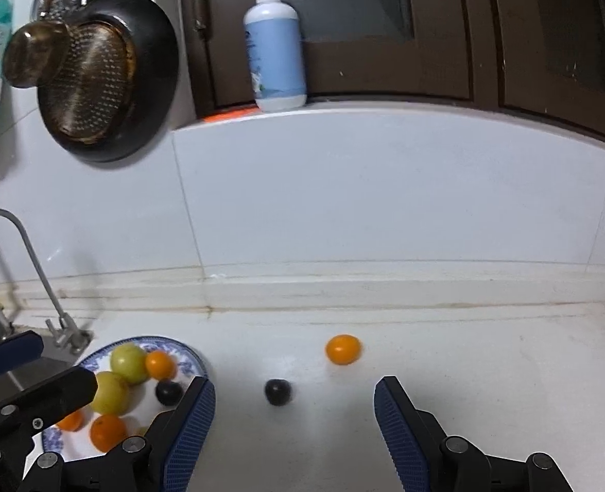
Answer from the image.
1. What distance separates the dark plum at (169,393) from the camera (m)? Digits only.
0.269
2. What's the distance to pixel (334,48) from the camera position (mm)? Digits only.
341
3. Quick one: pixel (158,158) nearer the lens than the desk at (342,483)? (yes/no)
No
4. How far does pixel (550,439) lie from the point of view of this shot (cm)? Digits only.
18.9
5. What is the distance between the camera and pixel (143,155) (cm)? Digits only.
35.1
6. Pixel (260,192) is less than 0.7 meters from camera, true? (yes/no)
Yes
